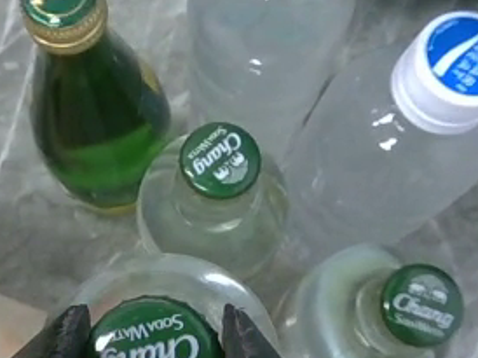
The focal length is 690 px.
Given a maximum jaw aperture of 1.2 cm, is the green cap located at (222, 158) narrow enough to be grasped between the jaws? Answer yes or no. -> no
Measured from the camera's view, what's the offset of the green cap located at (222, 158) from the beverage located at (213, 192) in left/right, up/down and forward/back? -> 0.3 cm to the right, 1.2 cm up and 0.1 cm forward
